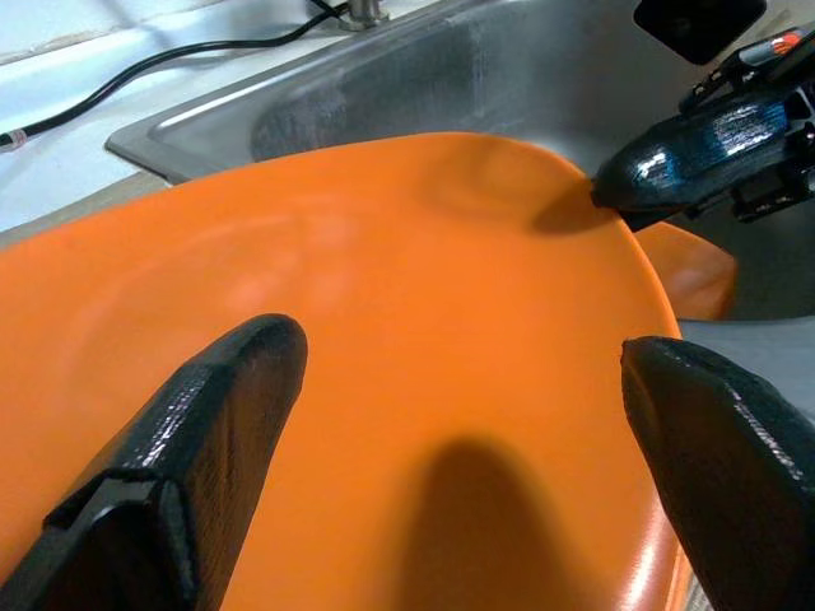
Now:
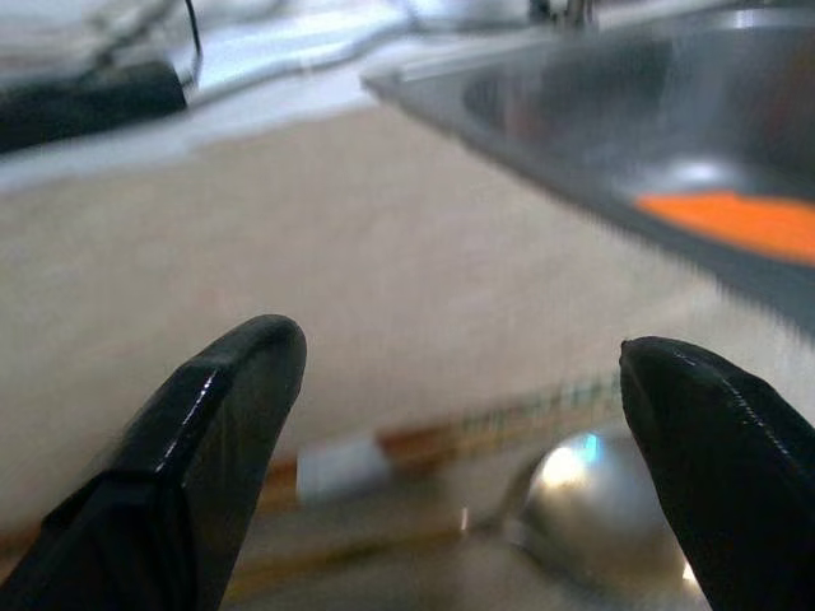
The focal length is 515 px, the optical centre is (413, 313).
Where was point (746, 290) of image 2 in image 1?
hidden
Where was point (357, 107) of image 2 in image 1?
[99, 180]
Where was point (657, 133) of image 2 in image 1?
[478, 123]
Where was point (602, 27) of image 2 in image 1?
[393, 15]
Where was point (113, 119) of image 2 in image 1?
out of view
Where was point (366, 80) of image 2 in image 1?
[109, 142]
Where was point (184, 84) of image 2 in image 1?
out of view
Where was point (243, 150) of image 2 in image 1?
out of view
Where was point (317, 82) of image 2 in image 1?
[34, 153]
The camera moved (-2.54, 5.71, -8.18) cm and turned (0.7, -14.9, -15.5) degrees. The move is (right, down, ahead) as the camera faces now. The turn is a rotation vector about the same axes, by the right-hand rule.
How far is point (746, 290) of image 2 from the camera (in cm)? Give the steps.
In image 1: hidden, so can't triangulate
Depth ≈ 19.6 cm
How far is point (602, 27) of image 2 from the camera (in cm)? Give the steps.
In image 1: (393, 15)
Lens distortion: small
Corrected for the turn = (393, 15) rotated by (-0.7, 14.9, 15.5) degrees = (611, 34)
Parallax in x = 611 − 602 = 9 px, too small to triangulate
Depth ≈ 52.1 cm
